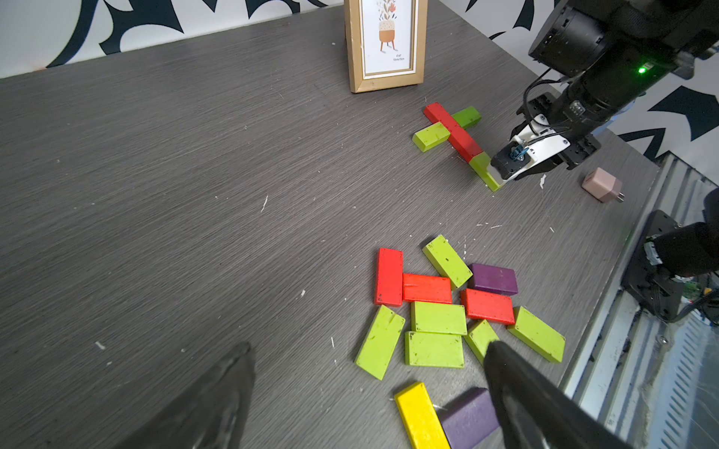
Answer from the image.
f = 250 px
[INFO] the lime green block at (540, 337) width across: 3 centimetres
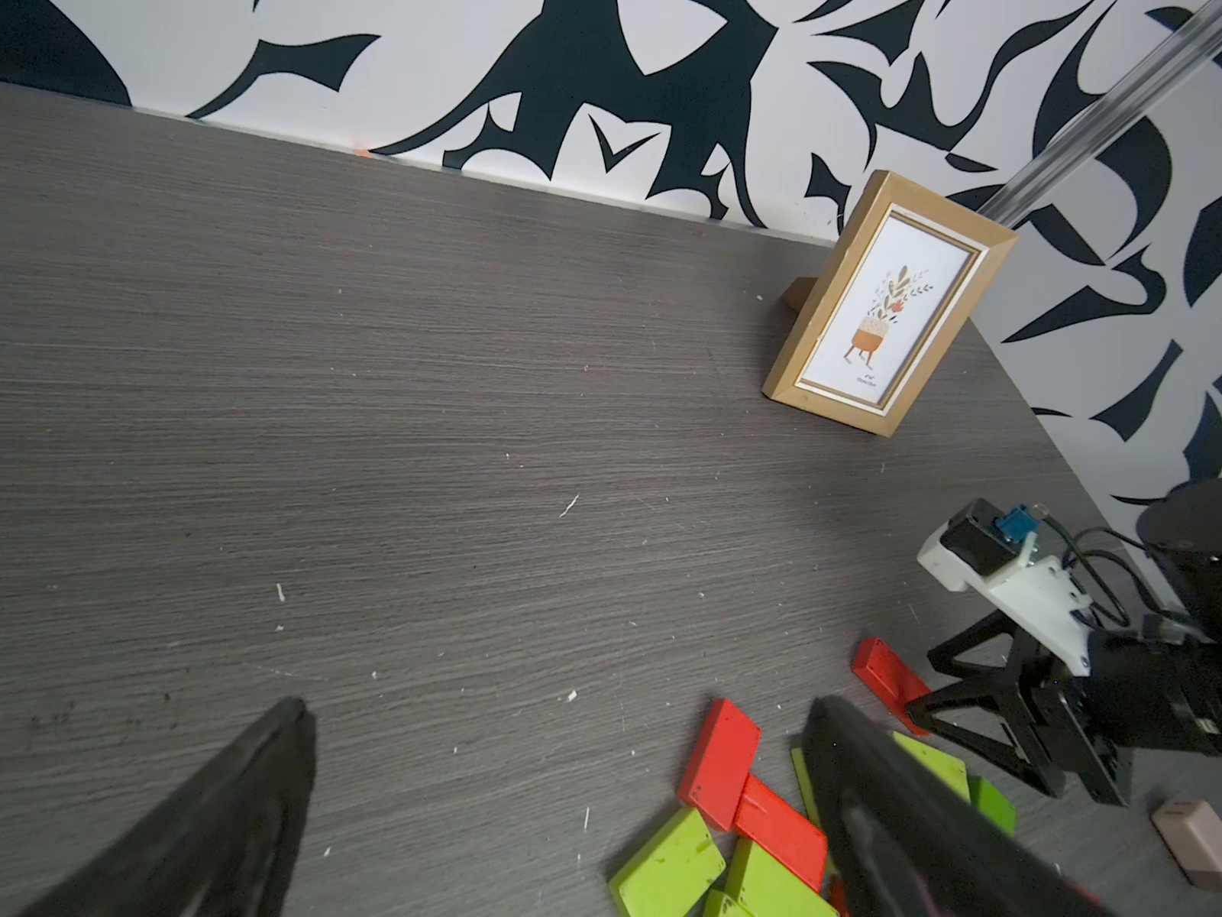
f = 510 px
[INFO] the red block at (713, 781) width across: 3 centimetres
